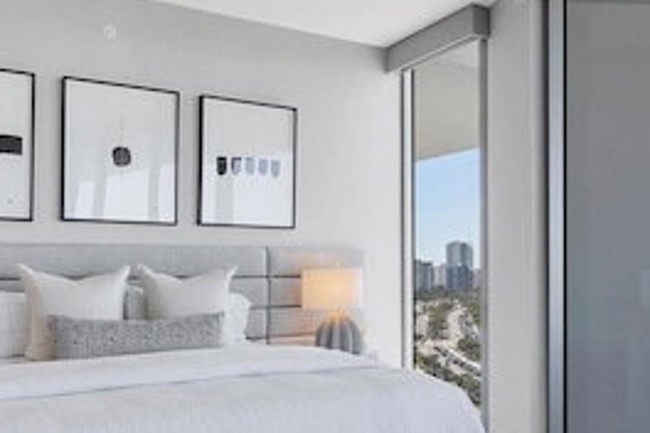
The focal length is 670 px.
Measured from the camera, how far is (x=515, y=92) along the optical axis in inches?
152

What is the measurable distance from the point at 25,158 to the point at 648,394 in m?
3.24

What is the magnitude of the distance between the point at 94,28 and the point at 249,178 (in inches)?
49.6

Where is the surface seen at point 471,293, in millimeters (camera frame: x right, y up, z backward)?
(942, -516, -4378)

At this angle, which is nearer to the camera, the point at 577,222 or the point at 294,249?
the point at 577,222

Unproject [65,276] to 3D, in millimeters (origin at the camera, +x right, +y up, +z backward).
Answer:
(-1430, -339, -3623)

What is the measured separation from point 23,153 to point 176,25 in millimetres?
1219

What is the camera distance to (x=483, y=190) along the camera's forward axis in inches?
165

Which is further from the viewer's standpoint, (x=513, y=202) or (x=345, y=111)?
(x=345, y=111)

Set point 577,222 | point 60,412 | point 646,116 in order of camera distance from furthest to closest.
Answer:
point 577,222
point 646,116
point 60,412

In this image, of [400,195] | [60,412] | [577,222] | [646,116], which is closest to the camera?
[60,412]

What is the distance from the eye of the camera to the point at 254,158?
435 cm

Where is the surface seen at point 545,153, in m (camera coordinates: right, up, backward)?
(1.17, 0.32, -3.66)

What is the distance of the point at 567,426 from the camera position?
3.54 m

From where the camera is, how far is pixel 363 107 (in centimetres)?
483

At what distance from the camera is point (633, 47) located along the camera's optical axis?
2.95 metres

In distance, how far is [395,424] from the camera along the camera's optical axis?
2291 mm

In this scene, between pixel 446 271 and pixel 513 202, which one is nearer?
pixel 513 202

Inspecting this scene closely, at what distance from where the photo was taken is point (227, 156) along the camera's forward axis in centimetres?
424

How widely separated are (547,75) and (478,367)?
1.83 meters

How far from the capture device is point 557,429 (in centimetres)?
354

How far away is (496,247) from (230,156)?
1723 mm

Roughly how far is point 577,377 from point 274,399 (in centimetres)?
198
